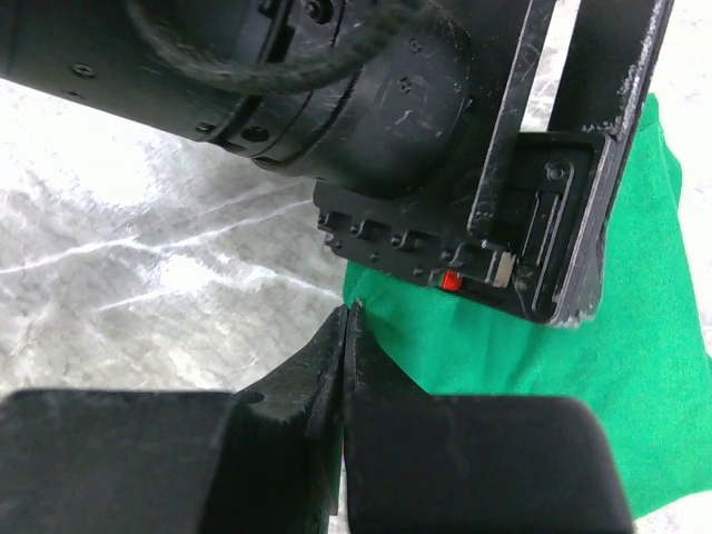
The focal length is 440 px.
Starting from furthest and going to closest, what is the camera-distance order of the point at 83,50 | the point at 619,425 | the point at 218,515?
1. the point at 619,425
2. the point at 83,50
3. the point at 218,515

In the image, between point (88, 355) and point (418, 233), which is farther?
point (88, 355)

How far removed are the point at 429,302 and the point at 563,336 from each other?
0.077 meters

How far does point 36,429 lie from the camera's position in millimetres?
32

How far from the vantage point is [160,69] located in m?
0.077

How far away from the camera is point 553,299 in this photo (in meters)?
0.114

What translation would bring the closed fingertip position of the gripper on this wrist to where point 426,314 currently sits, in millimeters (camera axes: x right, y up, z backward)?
(34, -4, -53)

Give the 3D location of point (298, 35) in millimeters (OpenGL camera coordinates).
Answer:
(-13, 44, -83)

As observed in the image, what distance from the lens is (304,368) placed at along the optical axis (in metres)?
0.093

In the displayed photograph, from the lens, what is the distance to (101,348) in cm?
21.5

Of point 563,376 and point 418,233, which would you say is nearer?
point 418,233

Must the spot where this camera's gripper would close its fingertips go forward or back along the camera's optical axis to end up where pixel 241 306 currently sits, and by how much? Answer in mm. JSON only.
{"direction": "forward", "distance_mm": 72}

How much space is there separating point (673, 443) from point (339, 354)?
23.6 cm

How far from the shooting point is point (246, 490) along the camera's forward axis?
0.127 feet

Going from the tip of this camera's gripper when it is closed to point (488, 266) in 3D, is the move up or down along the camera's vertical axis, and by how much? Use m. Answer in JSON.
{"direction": "up", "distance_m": 0.018}

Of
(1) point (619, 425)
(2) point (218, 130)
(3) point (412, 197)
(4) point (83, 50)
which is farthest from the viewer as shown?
(1) point (619, 425)

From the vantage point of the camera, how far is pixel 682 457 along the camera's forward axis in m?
0.239

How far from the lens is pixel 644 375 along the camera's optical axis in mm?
231

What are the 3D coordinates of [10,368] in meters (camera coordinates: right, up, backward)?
(-0.173, -0.051, -0.212)

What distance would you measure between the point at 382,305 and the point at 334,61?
13.0cm

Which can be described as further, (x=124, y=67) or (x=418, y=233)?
(x=418, y=233)

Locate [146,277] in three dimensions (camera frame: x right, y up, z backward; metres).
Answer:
(-0.108, -0.006, -0.215)

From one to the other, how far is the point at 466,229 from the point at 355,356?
0.143 feet

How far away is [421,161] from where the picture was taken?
4.60 inches

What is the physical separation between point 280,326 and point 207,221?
64 millimetres

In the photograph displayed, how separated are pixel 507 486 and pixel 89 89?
0.091 meters

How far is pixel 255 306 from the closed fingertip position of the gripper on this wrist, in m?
0.088
